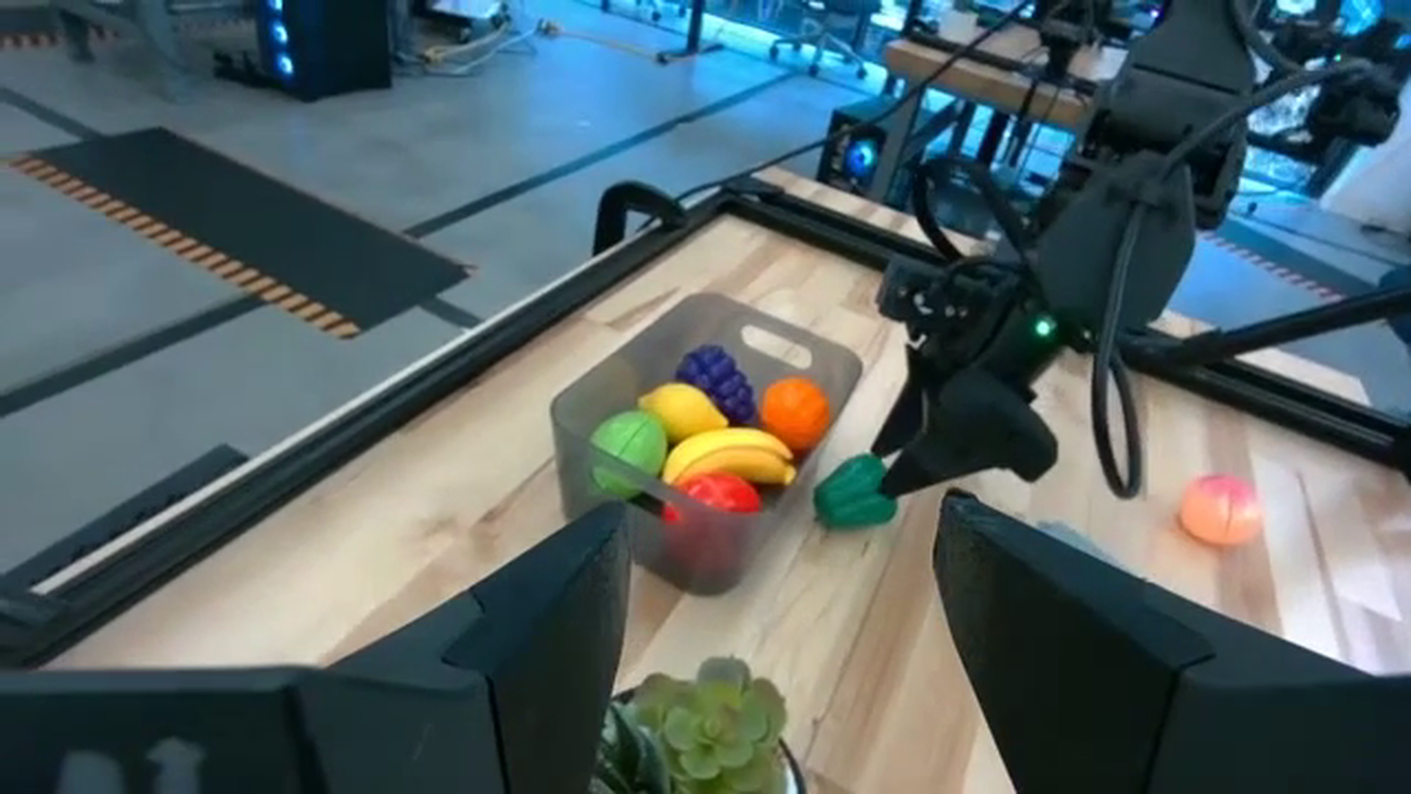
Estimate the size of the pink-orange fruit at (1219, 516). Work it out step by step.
Real size ≈ 5.4 cm
Edges: (1219, 473), (1219, 545)
Apparent size = 545 - 473 = 72 px
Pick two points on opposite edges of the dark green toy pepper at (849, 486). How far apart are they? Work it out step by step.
Real size ≈ 4.4 cm
Edges: (842, 464), (863, 527)
Apparent size = √((863 - 842)² + (527 - 464)²) = 66 px
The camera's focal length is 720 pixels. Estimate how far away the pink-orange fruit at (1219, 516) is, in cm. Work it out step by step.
Distance from the camera = focal length · real size / apparent size = 720 · 5.4 / 72 = 54.0 cm
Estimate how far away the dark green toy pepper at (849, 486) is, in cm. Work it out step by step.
Distance from the camera = focal length · real size / apparent size = 720 · 4.4 / 66 = 48.0 cm
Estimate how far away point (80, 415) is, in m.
1.541
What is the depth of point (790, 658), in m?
0.399
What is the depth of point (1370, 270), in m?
3.721
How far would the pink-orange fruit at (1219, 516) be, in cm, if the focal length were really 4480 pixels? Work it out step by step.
Distance from the camera = focal length · real size / apparent size = 4480 · 5.4 / 72 = 336.0 cm
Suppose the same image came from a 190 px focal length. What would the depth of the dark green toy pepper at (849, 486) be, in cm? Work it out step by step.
Distance from the camera = focal length · real size / apparent size = 190 · 4.4 / 66 = 12.7 cm
